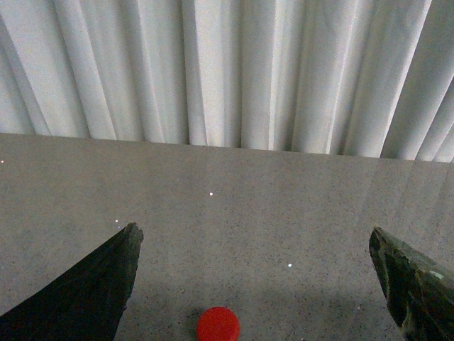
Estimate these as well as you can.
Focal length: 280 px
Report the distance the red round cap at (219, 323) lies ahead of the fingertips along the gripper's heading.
Approximately 7.5 centimetres.
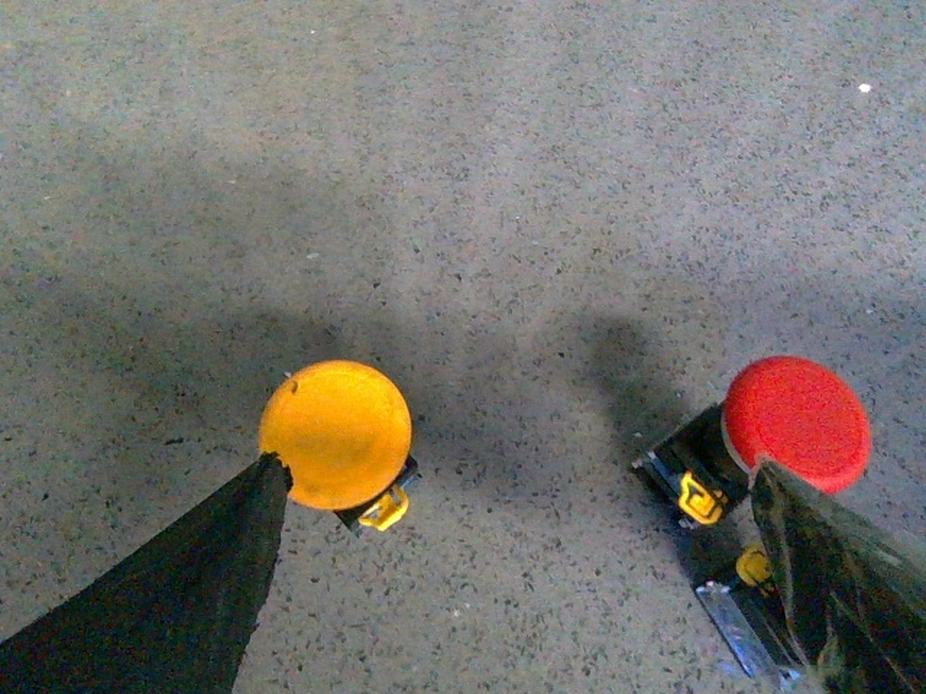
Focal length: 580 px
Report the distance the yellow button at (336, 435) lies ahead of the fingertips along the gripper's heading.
Approximately 3.1 centimetres.
